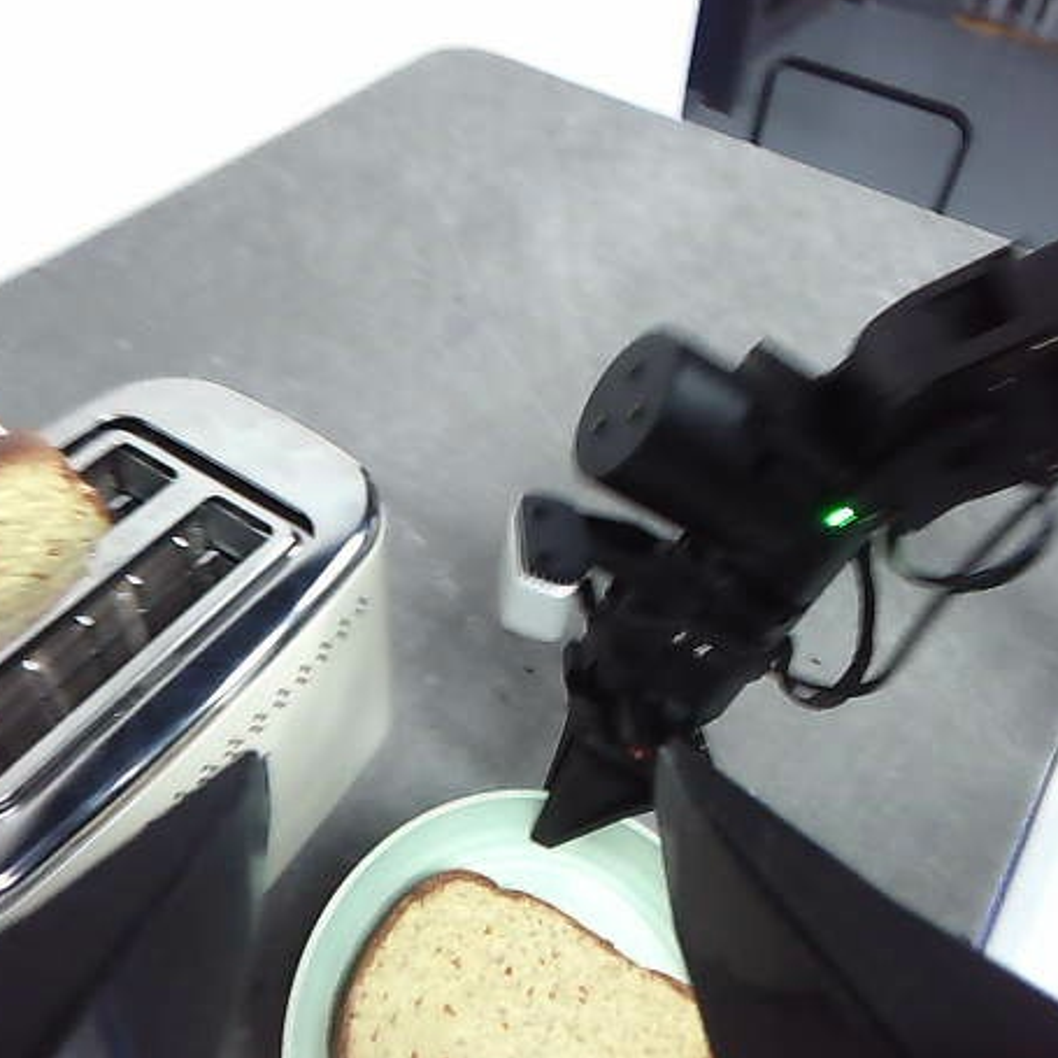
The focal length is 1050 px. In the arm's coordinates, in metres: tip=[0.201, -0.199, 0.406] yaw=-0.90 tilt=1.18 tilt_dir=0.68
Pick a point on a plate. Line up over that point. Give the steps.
Plate: pixel (605, 875)
Spot straight below the gripper: below the picture
Error right in the picture ~ 0.056 m
Error up in the picture ~ 0.179 m
Picture right, in the arm's axes = (cos(yaw), sin(yaw)) = (cos(-0.90), sin(-0.90)) = (0.622, -0.783)
Picture up, in the arm's axes = (-sin(yaw), cos(yaw)) = (0.783, 0.622)
Move = error right * picture right + error up * picture up = 0.056 * (0.622, -0.783) + 0.179 * (0.783, 0.622) = (0.175, 0.067) m
Goal = tip + move = (0.201, -0.199) + (0.175, 0.067) = (0.376, -0.132) m
Length of the move = sqrt(0.175**2 + 0.067**2) = 0.187 m
Lined up to begin with (within 0.02 m)? 0.187 >= 0.02, so no
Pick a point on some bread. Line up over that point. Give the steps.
Bread: pixel (477, 984)
Spot straight below the gripper: below the picture
Error right in the picture ~ -0.004 m
Error up in the picture ~ 0.123 m
Picture right, in the arm's axes = (cos(yaw), sin(yaw)) = (cos(-0.90), sin(-0.90)) = (0.622, -0.783)
Picture up, in the arm's axes = (-sin(yaw), cos(yaw)) = (0.783, 0.622)
Move = error right * picture right + error up * picture up = -0.004 * (0.622, -0.783) + 0.123 * (0.783, 0.622) = (0.094, 0.080) m
Goal = tip + move = (0.201, -0.199) + (0.094, 0.080) = (0.295, -0.119) m
Length of the move = sqrt(0.094**2 + 0.080**2) = 0.123 m
Lined up to begin with (within 0.02 m)? 0.123 >= 0.02, so no
